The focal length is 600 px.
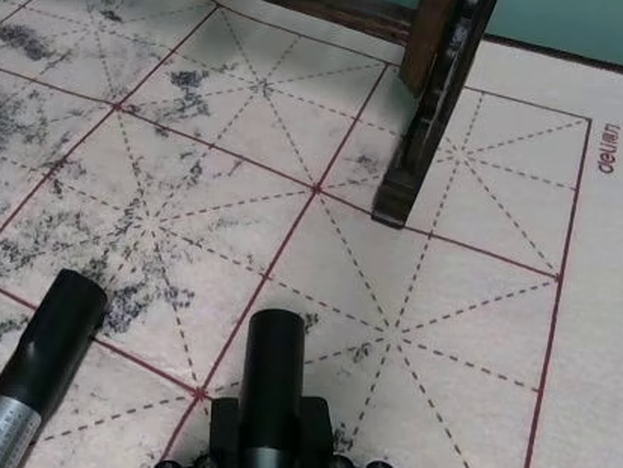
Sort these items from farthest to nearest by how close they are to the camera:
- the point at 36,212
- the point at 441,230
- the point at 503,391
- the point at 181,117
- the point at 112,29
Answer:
1. the point at 112,29
2. the point at 181,117
3. the point at 441,230
4. the point at 36,212
5. the point at 503,391

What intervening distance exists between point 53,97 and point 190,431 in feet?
0.564

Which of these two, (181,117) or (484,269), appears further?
(181,117)

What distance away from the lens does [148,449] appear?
0.584 feet

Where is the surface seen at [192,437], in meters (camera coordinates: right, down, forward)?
(-0.037, 0.063, 0.182)

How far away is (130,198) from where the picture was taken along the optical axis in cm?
23.4

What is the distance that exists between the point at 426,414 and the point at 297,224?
3.36 inches

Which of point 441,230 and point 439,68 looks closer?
point 439,68

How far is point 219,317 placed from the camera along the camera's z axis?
0.208m

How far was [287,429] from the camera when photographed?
0.159 m

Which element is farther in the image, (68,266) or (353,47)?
(353,47)

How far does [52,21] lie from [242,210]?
6.53 inches

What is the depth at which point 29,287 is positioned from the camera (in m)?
0.205

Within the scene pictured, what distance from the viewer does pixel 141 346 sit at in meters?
0.198

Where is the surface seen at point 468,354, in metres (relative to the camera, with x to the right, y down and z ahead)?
(0.053, 0.041, 0.211)

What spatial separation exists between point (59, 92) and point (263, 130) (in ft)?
0.325

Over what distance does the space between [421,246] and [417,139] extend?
1.67 inches

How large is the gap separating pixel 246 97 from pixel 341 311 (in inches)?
4.76

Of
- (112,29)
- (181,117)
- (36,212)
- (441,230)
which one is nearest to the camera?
(36,212)

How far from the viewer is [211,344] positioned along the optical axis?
0.662 feet

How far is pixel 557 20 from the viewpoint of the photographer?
0.327 metres

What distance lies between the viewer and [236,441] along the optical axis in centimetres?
15.1

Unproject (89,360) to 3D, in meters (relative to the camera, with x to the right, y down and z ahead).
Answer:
(-0.075, 0.043, 0.193)
